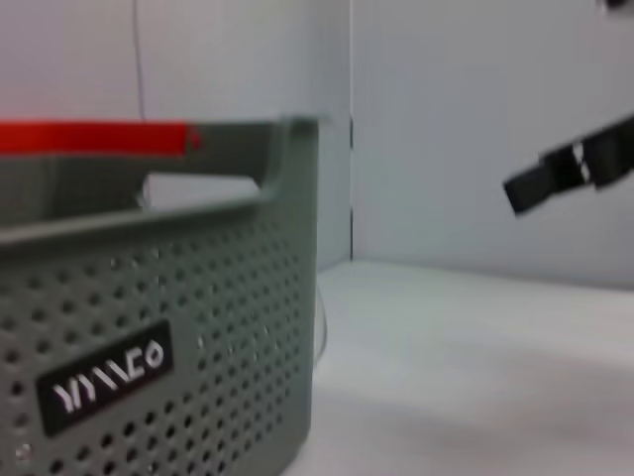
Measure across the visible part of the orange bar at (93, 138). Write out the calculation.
True span ≈ 2.3 cm
Opposite edges: (93, 122), (93, 153)
Span in pixels = 153 − 122 = 31 px
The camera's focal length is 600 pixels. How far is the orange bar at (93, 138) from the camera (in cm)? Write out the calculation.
Distance from the camera = focal length × true span / span in pixels = 600 × 2.3 / 31 = 44.5 cm
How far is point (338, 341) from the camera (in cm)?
55.3
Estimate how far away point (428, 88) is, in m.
0.815
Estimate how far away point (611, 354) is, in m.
0.521
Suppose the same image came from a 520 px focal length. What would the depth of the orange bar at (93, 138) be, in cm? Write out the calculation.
Distance from the camera = focal length × true span / span in pixels = 520 × 2.3 / 31 = 38.6 cm
